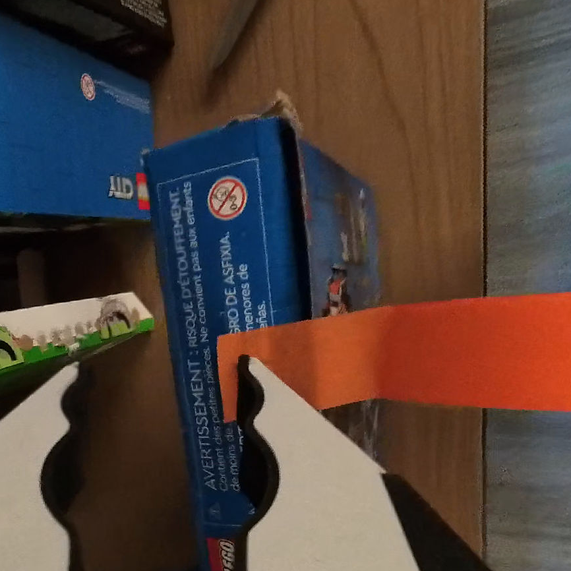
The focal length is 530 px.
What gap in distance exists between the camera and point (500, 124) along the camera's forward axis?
4.588 ft

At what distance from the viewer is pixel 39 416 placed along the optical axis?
0.10 meters

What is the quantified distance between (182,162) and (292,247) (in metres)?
0.04

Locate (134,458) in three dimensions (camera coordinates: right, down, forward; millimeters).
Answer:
(-107, 121, 347)

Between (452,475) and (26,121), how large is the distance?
0.27 m

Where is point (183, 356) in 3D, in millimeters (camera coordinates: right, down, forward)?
(-33, 22, 164)

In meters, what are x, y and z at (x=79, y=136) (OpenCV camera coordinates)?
(-0.101, -0.069, 0.261)

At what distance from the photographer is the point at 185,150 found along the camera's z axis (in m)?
0.16

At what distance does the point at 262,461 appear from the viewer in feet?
0.32

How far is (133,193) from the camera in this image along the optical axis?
0.31 meters

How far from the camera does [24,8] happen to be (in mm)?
233

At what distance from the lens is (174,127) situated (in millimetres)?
329

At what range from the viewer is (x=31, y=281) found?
12.65 inches

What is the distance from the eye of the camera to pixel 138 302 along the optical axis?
32.7cm
